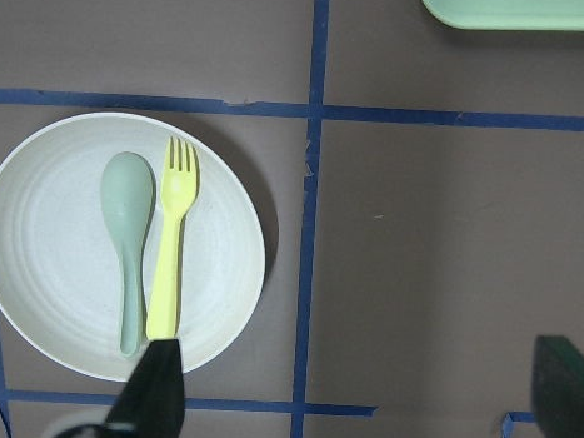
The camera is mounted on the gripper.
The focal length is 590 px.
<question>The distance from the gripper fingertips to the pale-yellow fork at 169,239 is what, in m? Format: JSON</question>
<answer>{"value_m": 0.28}</answer>
